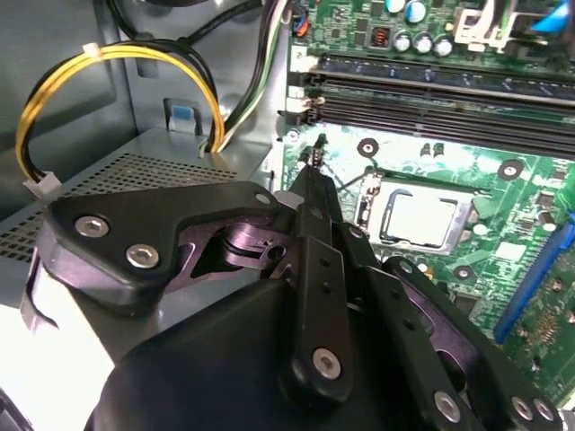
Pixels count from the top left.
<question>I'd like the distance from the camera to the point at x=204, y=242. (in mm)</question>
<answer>101 mm</answer>
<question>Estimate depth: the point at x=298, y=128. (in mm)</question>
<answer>205 mm</answer>
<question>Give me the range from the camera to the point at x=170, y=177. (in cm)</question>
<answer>18.8 cm</answer>
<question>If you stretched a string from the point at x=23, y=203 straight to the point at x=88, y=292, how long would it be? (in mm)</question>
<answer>136 mm</answer>
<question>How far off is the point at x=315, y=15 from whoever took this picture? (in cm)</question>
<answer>17.2 cm</answer>
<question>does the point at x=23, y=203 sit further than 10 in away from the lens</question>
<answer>No</answer>
